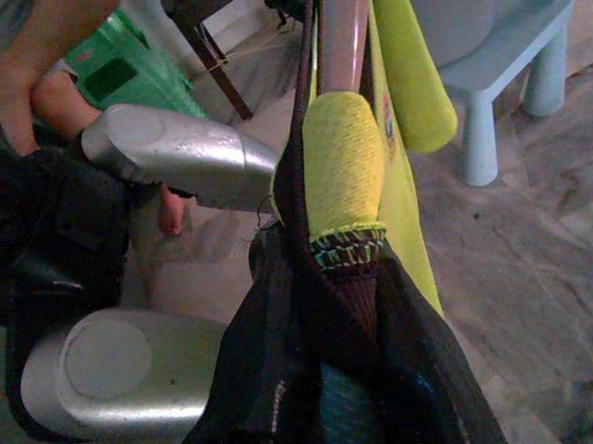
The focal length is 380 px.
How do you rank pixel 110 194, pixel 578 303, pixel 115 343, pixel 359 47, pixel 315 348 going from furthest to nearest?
1. pixel 578 303
2. pixel 110 194
3. pixel 115 343
4. pixel 359 47
5. pixel 315 348

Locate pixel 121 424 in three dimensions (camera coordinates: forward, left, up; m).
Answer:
(0.253, 0.118, -0.140)

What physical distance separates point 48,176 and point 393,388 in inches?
12.48

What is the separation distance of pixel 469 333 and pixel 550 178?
1.375 feet

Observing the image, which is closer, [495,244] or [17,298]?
[17,298]

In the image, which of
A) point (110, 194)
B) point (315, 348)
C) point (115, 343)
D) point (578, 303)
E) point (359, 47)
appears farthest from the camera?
point (578, 303)

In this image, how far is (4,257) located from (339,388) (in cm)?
28.8

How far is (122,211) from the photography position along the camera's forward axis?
347 millimetres

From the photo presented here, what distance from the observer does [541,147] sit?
0.917m

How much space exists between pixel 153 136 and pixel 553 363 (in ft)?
2.637

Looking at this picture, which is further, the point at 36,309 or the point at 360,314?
the point at 36,309

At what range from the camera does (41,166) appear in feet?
0.952

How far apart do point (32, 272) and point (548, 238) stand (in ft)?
3.050

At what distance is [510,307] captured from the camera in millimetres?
782

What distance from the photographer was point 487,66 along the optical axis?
29.51 inches

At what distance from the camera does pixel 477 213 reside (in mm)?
901

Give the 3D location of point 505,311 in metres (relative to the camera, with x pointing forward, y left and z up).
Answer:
(0.783, -0.441, -0.198)

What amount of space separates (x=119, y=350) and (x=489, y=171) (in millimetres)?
886

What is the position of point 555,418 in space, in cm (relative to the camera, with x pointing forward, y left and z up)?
(67.1, -46.7, -36.3)

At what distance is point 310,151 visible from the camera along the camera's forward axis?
73mm

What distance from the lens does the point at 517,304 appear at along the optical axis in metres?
0.780

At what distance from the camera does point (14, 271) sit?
0.868ft

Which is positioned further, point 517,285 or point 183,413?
point 517,285
